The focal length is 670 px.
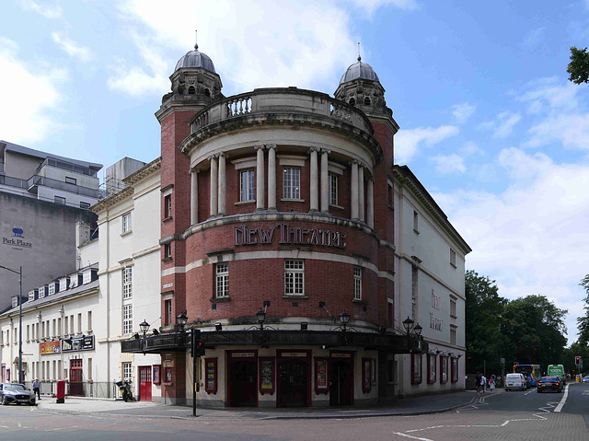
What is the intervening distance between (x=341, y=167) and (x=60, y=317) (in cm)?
3142

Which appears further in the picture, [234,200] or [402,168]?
[402,168]

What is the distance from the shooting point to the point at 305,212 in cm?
3381

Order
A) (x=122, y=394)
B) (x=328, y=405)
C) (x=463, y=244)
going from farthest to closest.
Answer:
(x=463, y=244)
(x=122, y=394)
(x=328, y=405)

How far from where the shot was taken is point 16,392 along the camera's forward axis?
39719 mm

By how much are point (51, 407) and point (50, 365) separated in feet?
67.8

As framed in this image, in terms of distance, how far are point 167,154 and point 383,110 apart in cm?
1331

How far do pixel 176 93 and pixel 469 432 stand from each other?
26.2 m

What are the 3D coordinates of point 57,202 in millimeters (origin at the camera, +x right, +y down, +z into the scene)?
(-27334, -2123, 77312)

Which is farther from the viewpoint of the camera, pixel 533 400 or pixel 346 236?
pixel 533 400

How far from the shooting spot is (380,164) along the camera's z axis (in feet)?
134

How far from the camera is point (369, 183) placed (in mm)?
37969

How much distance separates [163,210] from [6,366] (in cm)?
3580

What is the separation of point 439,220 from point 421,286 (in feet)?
30.8

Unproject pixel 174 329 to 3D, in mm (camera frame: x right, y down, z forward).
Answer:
(-6523, 5898, 36406)

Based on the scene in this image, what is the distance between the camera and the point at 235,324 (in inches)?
1271

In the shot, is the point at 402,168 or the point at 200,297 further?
the point at 402,168

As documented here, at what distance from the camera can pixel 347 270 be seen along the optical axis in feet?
112

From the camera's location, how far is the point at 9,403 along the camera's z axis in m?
40.0

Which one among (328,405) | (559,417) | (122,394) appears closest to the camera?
(559,417)

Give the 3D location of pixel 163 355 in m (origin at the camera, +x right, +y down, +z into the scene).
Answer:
(-7.43, 7.67, 38.00)

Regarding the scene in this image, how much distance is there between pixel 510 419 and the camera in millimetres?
26500

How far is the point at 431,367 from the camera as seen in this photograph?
173 ft
